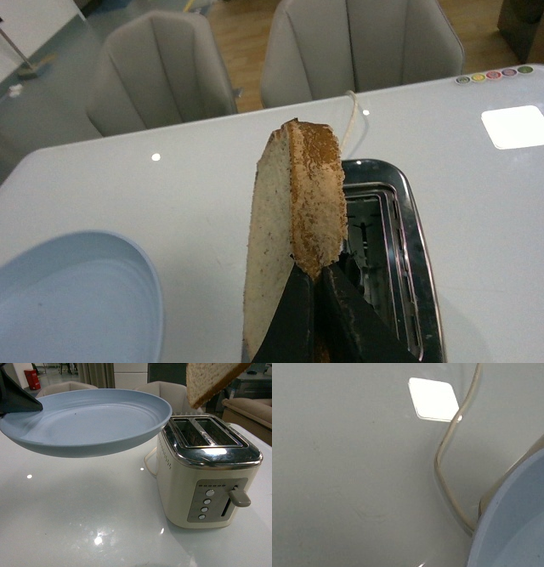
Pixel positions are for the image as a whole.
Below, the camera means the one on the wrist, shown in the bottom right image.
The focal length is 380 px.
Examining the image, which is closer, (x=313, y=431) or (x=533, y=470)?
(x=533, y=470)

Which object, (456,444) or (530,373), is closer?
(456,444)

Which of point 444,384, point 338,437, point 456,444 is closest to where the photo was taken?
point 338,437

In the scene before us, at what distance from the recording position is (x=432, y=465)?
488mm

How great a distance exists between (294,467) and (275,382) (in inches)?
4.97

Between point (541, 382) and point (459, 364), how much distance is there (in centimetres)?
17.4

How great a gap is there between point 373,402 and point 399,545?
208 mm

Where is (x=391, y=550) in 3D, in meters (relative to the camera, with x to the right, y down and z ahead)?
(-0.017, 0.089, 0.392)

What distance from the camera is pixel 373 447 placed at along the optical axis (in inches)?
18.50

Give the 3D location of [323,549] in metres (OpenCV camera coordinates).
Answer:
(-0.083, 0.082, 0.364)

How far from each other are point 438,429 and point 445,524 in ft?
0.490

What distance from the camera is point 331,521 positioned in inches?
15.21

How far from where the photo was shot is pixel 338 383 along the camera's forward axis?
51.6 cm

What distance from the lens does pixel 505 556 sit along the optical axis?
13.2 cm

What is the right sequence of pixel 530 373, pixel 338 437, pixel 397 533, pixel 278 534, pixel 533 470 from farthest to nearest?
1. pixel 530 373
2. pixel 338 437
3. pixel 397 533
4. pixel 278 534
5. pixel 533 470

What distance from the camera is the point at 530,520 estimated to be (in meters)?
0.145

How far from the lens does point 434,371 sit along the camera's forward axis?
612 millimetres

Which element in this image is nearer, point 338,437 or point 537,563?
point 537,563

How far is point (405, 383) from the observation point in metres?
0.568

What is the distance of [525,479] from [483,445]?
0.429m

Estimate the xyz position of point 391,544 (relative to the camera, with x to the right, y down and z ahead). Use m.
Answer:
(-0.017, 0.084, 0.396)

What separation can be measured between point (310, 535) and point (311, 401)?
0.607 feet

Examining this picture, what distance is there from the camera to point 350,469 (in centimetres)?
43.7
